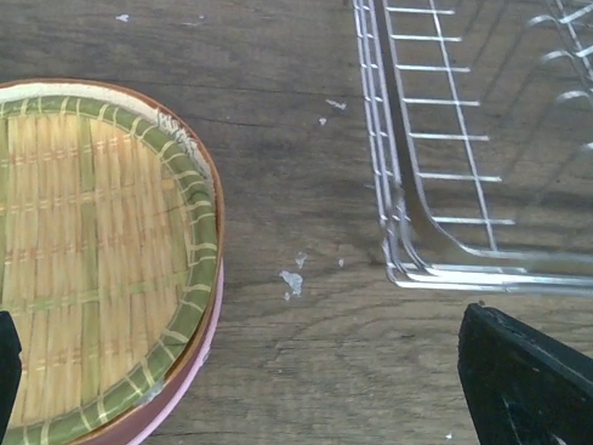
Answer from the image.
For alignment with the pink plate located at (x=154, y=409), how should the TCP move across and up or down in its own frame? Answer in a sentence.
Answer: You'd go 0.036 meters left and 0.112 meters down.
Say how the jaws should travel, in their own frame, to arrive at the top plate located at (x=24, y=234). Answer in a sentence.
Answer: You'd move 0.109 meters left, 0.064 meters down and 0.135 meters forward.
